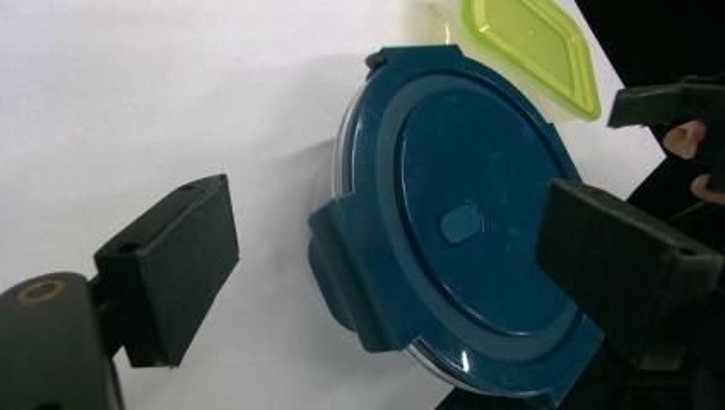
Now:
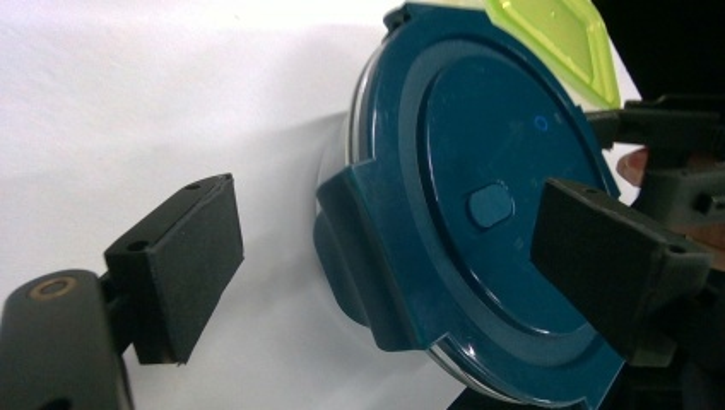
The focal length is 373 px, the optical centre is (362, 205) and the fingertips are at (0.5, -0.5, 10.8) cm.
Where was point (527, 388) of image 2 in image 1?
[495, 381]
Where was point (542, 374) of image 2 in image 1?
[511, 369]
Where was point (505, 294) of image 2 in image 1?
[474, 301]
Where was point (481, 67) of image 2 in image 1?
[453, 97]
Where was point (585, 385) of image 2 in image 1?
[552, 377]
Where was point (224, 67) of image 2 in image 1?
[228, 104]
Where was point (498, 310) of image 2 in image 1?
[468, 315]
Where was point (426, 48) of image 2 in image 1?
[402, 86]
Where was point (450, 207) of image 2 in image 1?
[423, 228]
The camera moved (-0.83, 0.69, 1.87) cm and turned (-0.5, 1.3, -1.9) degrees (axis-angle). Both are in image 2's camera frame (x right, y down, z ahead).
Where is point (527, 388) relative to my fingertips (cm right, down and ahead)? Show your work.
Same point in image 1: (495, 381)
Lens distortion: small
With the camera's turn undone = (495, 381) rotated by (0.5, -1.3, 1.9) degrees = (479, 380)
Shift in x = 479 - 527 = -48 px
Pixels from centre = 479 - 362 = 117 px
Depth = (focal length * move right - pixels from centre * move ahead) / shift = (373 * (-0.83) - 117 * 1.87) / (-48) = (-309.59 - 218.79) / (-48) = -528.38 / (-48) = 11.0 cm
Right of the camera = (x - centre x) * depth / focal length = (527 - 362) * 11.0 / 373 = 4.9 cm
Down from the camera = (y - centre y) * depth / focal length = (388 - 205) * 11.0 / 373 = 5.4 cm
From the fingertips = (right, down, depth) - fingertips = (4.9, 5.4, 11.0) - (0.5, -0.5, 10.8) = (4.4, 5.9, 0.2) cm
Would closing now pinch that exact spot? no
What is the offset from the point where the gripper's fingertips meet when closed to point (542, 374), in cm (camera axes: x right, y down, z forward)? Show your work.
Same point in image 1: (511, 369)
Lens distortion: small
With the camera's turn undone = (511, 369) rotated by (0.5, -1.3, 1.9) degrees = (495, 368)
Shift in x = 495 - 542 = -47 px
Pixels from centre = 495 - 362 = 133 px
Depth = (focal length * move right - pixels from centre * move ahead) / shift = (373 * (-0.83) - 133 * 1.87) / (-47) = (-309.59 - 248.71) / (-47) = -558.3 / (-47) = 11.9 cm
Right of the camera = (x - centre x) * depth / focal length = (542 - 362) * 11.9 / 373 = 5.7 cm
Down from the camera = (y - centre y) * depth / focal length = (374 - 205) * 11.9 / 373 = 5.4 cm
From the fingertips = (right, down, depth) - fingertips = (5.7, 5.4, 11.9) - (0.5, -0.5, 10.8) = (5.2, 5.9, 1.1) cm
Would closing now pinch that exact spot? no
